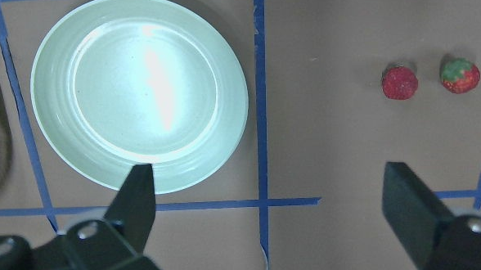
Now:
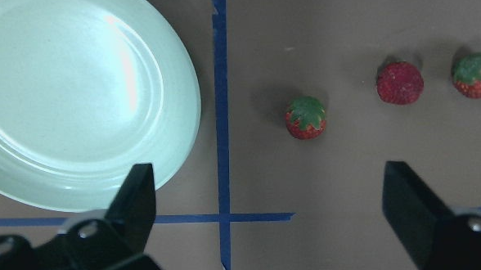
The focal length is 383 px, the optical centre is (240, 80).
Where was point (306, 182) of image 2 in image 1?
[329, 169]
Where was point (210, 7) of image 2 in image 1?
[253, 29]
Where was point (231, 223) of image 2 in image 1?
[269, 208]
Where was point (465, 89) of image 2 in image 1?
[450, 86]
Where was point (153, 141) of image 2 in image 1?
[208, 135]
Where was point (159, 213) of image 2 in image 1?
[209, 200]
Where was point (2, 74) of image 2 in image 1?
[95, 84]
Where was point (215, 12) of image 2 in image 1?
[256, 32]
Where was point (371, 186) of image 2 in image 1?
[383, 171]
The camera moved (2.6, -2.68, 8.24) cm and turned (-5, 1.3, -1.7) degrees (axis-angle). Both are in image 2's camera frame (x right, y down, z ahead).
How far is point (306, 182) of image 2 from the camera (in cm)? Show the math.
Match in image 1: (329, 169)
Lens distortion: small
With the camera's turn undone = (329, 169) rotated by (5, -1.3, 1.7) degrees = (316, 136)
Shift in y = 136 - 182 = -46 px
Pixels from centre = 136 - 80 = 56 px
Depth = (focal length * move down - pixels from centre * move ahead) / shift = (383 * (-2.68) - 56 * 8.24) / (-46) = (-1026.44 - 461.44) / (-46) = -1487.88 / (-46) = 32.3 cm
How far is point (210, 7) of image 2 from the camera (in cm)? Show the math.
Match in image 1: (253, 29)
Lens distortion: small
With the camera's turn undone = (253, 29) rotated by (5, -1.3, 1.7) degrees = (246, -5)
Shift in x = 246 - 210 = 36 px
Pixels from centre = 246 - 240 = 6 px
Depth = (focal length * move right - pixels from centre * move ahead) / shift = (383 * 2.6 - 6 * 8.24) / 36 = (995.8 - 49.44) / 36 = 946.36 / 36 = 26.3 cm
